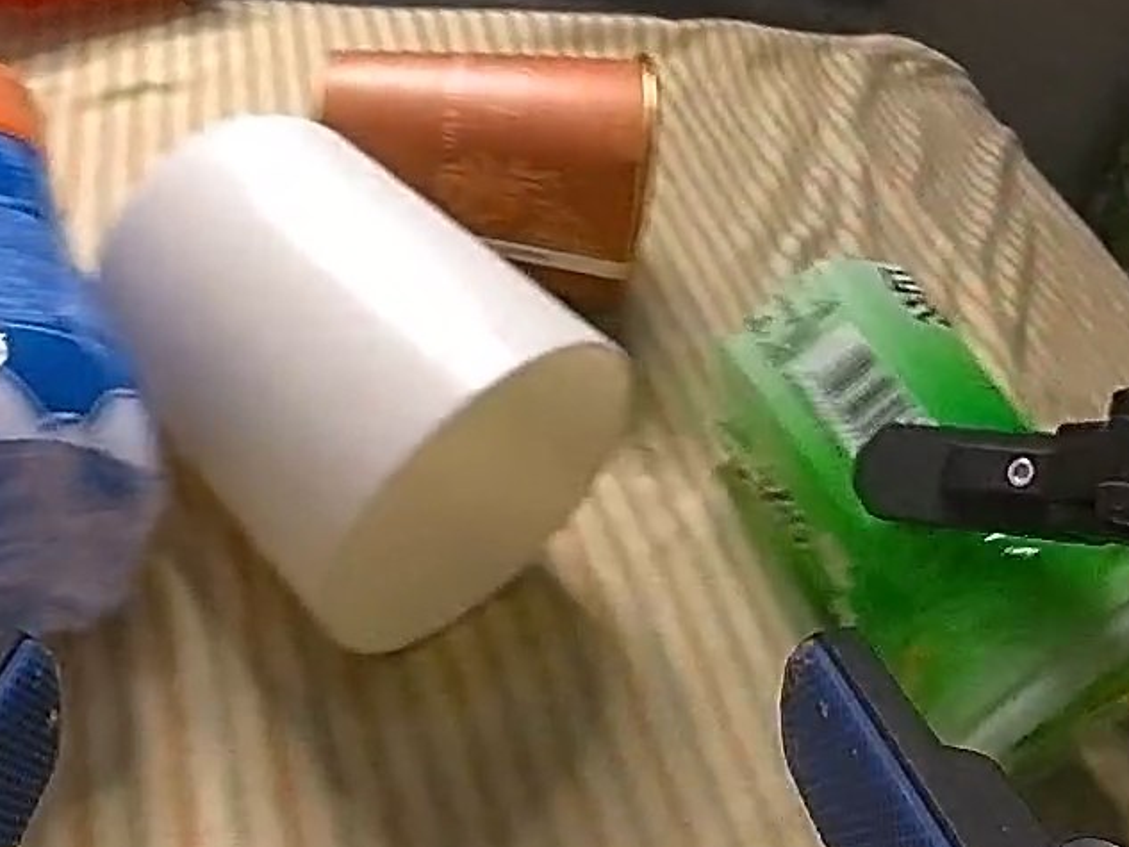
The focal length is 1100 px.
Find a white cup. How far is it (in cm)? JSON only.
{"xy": [398, 412], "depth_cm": 17.1}
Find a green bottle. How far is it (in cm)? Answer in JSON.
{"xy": [1012, 639], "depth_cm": 17.7}
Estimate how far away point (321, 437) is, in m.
0.18
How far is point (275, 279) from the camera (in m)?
0.19
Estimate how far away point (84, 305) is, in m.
0.19
